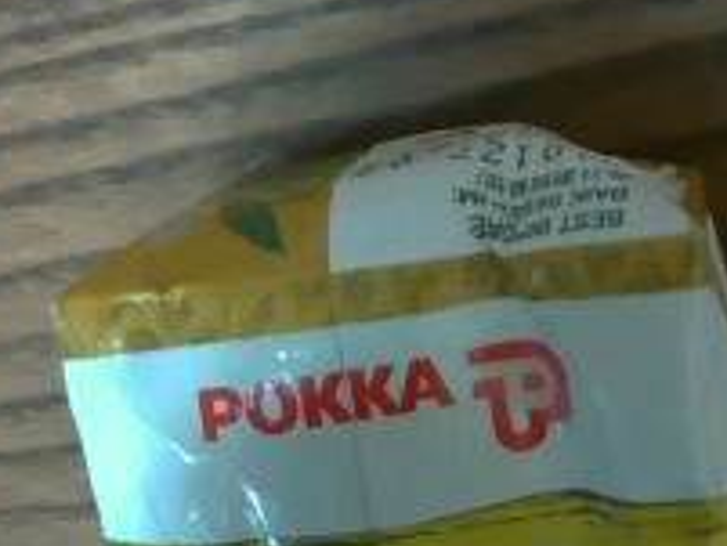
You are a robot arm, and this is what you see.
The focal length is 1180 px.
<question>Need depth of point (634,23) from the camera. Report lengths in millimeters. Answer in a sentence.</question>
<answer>Point (634,23) lies at roughly 116 millimeters from the camera.</answer>
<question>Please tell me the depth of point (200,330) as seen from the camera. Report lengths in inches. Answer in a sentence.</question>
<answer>The z-distance from the camera to point (200,330) is 3.8 inches.</answer>
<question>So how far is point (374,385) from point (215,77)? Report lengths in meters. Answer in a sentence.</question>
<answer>Point (215,77) lies at a distance from point (374,385) of about 0.050 meters.</answer>
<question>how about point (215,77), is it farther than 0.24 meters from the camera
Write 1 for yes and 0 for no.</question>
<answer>0</answer>
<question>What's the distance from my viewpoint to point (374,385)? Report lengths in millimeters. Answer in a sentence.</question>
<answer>The z-distance from the camera to point (374,385) is 94 millimeters.</answer>
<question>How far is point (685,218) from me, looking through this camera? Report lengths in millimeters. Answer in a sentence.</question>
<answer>Relative to the camera, point (685,218) sits at a depth of 94 millimeters.</answer>
